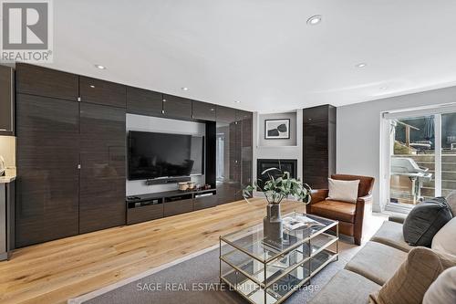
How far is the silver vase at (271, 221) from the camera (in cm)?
200.2
